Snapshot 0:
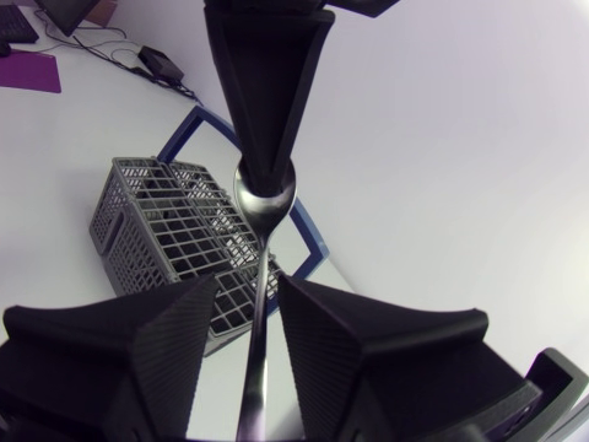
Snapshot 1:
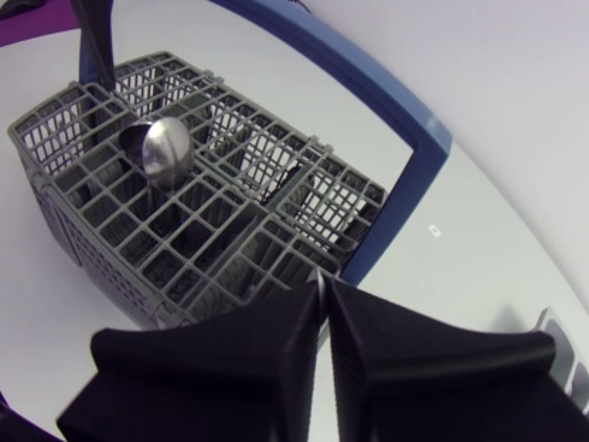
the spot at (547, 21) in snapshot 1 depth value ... 35 centimetres
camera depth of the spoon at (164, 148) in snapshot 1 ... 13 centimetres
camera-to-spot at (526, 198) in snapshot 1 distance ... 50 centimetres
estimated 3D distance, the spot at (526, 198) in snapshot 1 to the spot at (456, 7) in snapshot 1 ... 41 centimetres
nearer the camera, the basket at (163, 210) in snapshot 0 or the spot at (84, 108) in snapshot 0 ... the basket at (163, 210) in snapshot 0
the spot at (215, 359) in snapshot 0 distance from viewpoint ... 31 centimetres
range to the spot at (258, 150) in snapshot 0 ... 10 centimetres
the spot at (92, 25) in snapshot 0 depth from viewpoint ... 82 centimetres
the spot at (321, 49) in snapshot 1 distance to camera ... 9 centimetres
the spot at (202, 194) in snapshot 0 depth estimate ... 32 centimetres
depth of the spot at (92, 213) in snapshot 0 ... 31 centimetres
